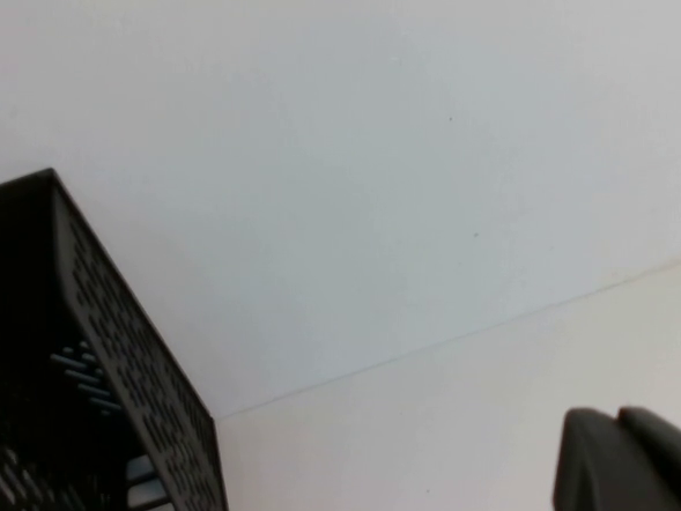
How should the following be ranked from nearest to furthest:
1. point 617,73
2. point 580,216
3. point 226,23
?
point 226,23
point 617,73
point 580,216

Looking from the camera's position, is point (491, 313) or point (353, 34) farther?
point (491, 313)

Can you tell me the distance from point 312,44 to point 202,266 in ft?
0.526

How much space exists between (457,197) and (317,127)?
120mm

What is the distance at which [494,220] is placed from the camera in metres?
0.493

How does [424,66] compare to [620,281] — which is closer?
[424,66]

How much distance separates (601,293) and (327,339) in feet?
0.792

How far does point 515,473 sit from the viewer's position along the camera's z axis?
19.97 inches

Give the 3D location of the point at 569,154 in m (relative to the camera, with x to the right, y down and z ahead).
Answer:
(0.150, -0.066, 0.467)

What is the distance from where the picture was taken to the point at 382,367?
0.589 metres

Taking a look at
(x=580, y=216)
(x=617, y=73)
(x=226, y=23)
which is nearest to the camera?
(x=226, y=23)

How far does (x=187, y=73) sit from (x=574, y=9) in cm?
20.9

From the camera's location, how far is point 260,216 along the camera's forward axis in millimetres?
428

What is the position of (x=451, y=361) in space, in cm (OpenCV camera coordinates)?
(9.2, 8.8, 58.1)

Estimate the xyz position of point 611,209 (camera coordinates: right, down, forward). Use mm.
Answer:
(199, -33, 523)

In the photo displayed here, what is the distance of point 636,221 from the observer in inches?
21.32

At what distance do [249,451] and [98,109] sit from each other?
0.314 metres

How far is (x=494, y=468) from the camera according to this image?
0.512 m

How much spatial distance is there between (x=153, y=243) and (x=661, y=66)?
32.4cm

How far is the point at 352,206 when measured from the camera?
1.456ft

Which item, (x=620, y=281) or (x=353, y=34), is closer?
(x=353, y=34)

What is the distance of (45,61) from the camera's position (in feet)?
1.067

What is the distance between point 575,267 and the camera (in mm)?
565
